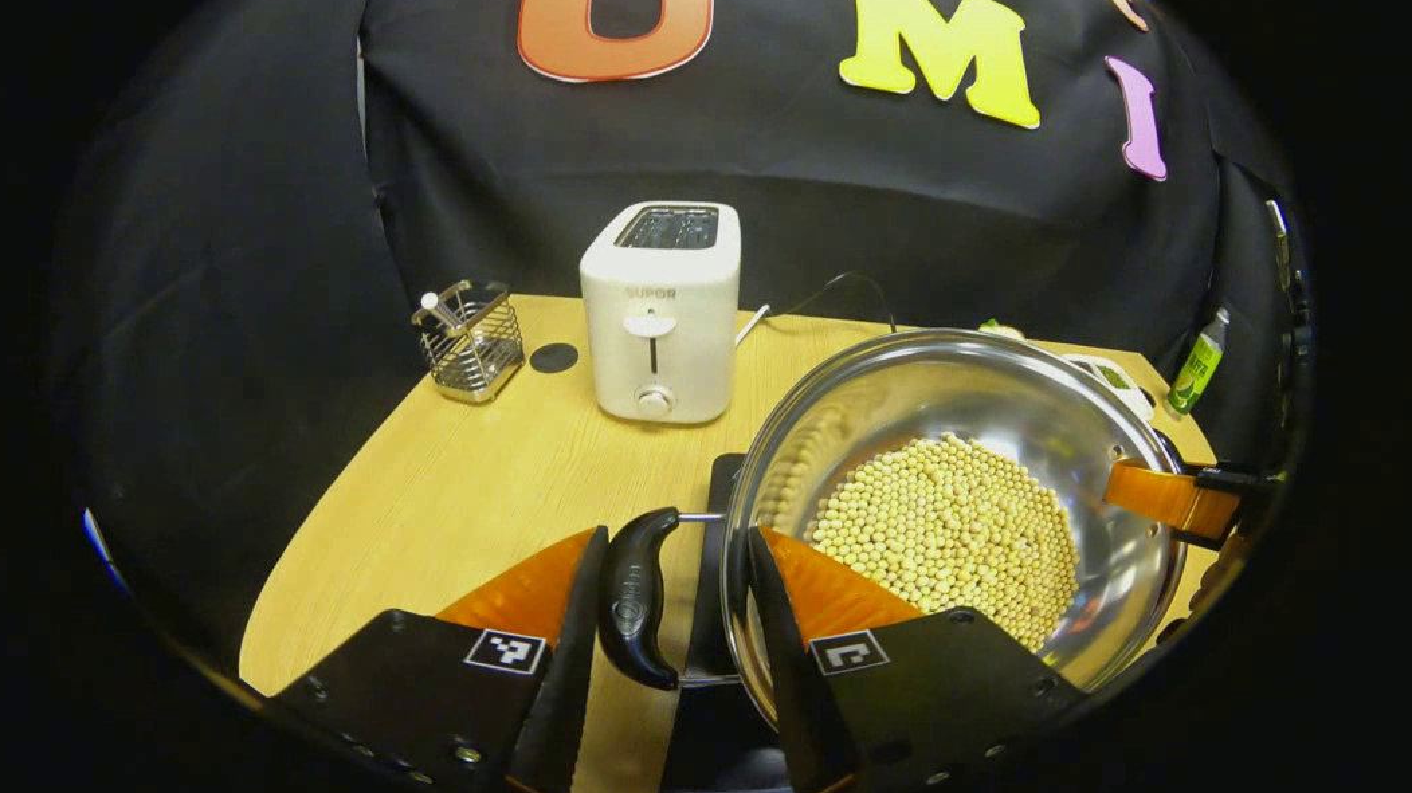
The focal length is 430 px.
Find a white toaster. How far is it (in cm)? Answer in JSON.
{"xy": [659, 305], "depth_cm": 29.5}
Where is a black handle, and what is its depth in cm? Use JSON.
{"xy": [636, 597], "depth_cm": 9.9}
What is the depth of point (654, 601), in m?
0.10
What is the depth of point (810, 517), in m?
0.20
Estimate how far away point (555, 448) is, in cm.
33.5
